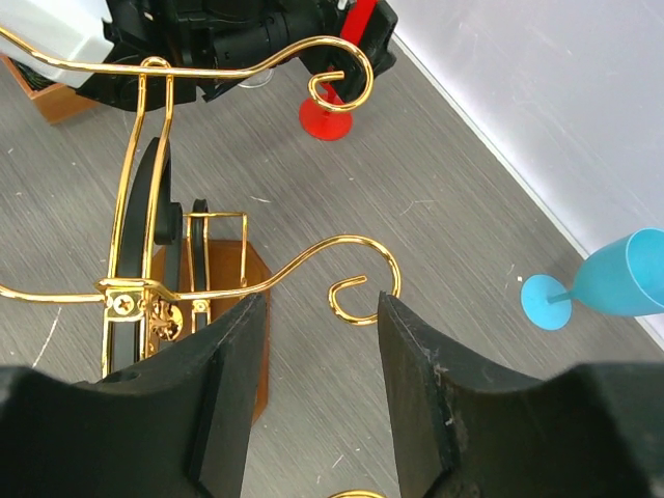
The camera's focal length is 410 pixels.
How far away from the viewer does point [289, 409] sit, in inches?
Its depth is about 17.3 in.
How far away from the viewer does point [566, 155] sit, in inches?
Its depth is about 21.2 in.
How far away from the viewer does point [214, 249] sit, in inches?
Its depth is about 18.4 in.
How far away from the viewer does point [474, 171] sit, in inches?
Its depth is about 22.9 in.
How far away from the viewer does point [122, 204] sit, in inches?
Its depth is about 7.1 in.
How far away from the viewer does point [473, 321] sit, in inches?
Its depth is about 20.1 in.
